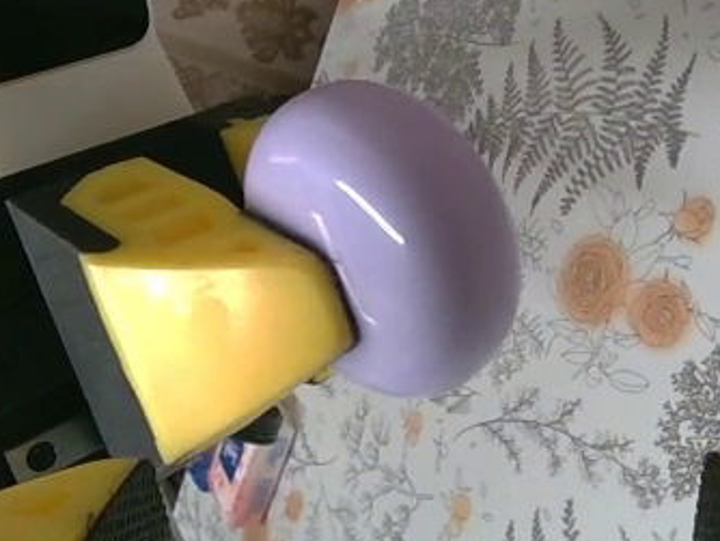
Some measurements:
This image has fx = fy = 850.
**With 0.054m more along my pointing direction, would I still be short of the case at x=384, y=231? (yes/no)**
no

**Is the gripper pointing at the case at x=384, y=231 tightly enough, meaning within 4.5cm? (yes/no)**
yes

